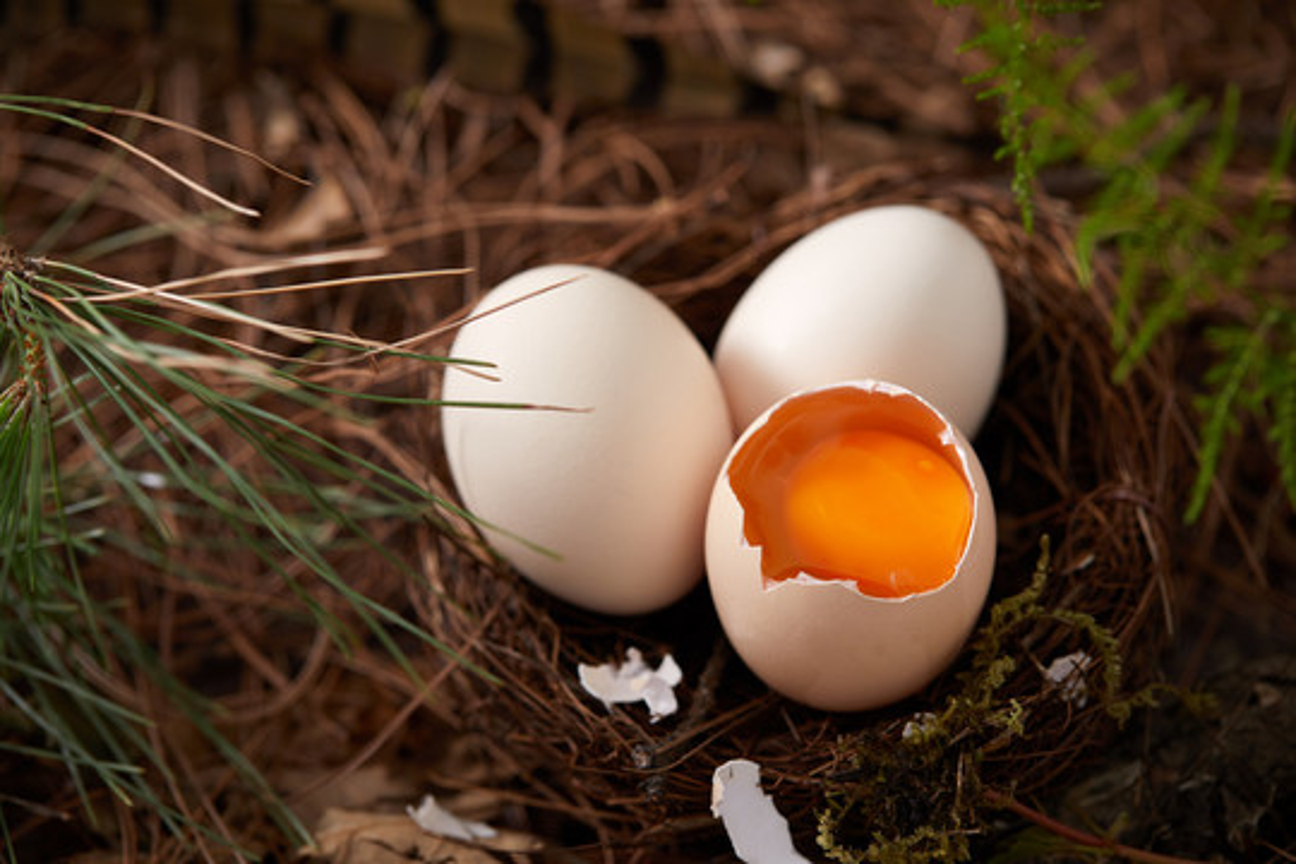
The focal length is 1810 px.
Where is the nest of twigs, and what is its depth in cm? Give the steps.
Location: (1040, 488)
Edges: (529, 776), (1170, 380)
Size in the image = sqrt((1170 - 529)**2 + (776 - 380)**2) = 753 px
Physical size ~ 11.5 cm
Distance from the camera = focal length * physical size / size in the image = 1810 * 11.5 / 753 = 27.6 cm
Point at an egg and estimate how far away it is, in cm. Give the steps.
Location: (586, 435)
Edges: (536, 270), (639, 610)
Size in the image = sqrt((639 - 536)**2 + (610 - 270)**2) = 355 px
Physical size ~ 5.2 cm
Distance from the camera = focal length * physical size / size in the image = 1810 * 5.2 / 355 = 26.5 cm
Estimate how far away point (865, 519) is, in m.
0.262
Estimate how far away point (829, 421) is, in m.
0.269
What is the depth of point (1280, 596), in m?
0.310
